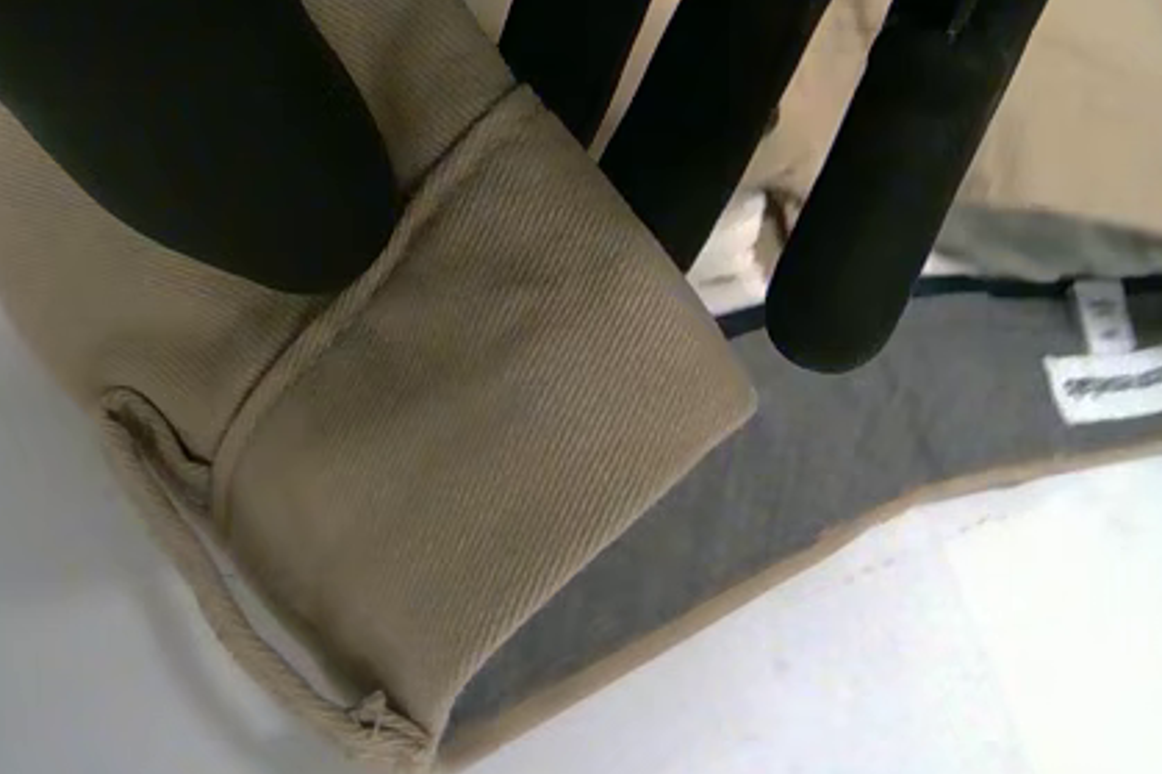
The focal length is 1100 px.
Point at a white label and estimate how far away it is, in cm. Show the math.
Location: (1155, 381)
Opposite edges: (1141, 349), (1149, 416)
Size in pixels = √((1149 − 1141)² + (416 − 349)²) = 67 px
Physical size ≈ 1.7 cm
Depth = focal length × physical size / size in pixels = 1100 × 1.7 / 67 = 27.9 cm
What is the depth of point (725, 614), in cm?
18.5
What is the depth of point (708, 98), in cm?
13.2
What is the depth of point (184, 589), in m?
0.140
